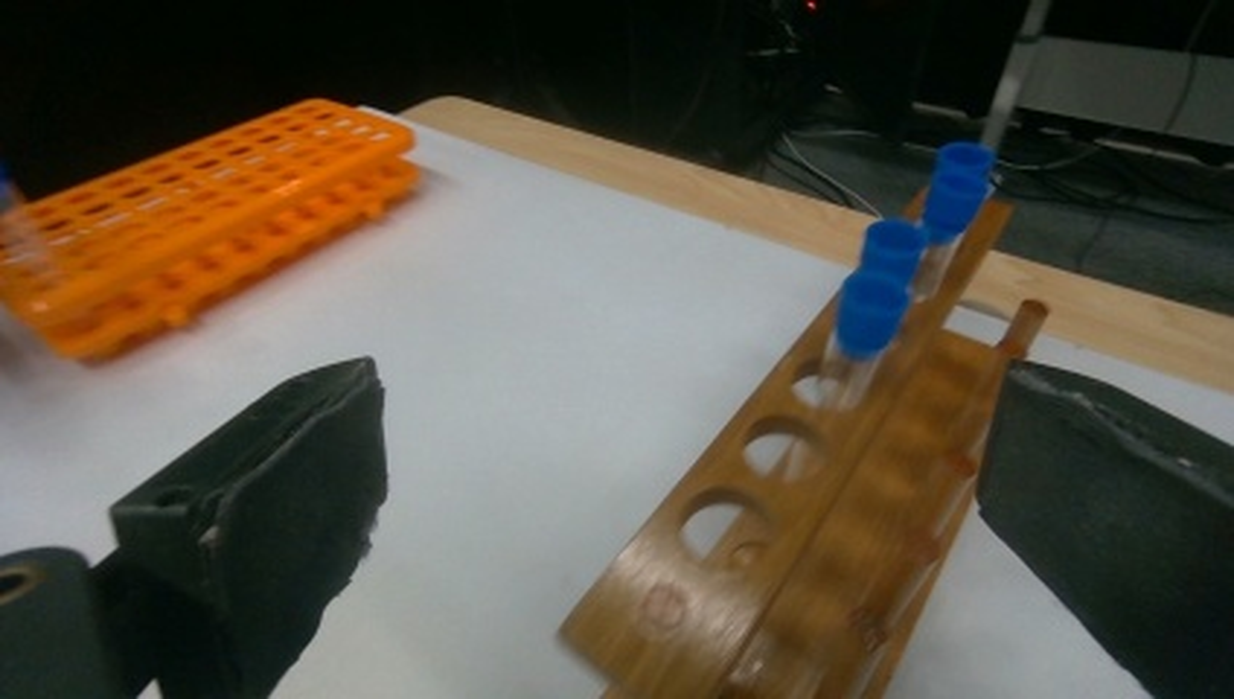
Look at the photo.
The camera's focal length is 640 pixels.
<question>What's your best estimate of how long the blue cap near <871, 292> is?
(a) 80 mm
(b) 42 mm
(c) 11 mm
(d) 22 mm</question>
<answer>(d) 22 mm</answer>
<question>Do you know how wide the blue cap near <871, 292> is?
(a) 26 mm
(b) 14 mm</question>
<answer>(b) 14 mm</answer>
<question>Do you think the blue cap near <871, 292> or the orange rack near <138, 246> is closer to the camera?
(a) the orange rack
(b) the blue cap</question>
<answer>(b) the blue cap</answer>
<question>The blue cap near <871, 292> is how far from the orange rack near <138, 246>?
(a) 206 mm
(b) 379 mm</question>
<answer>(b) 379 mm</answer>
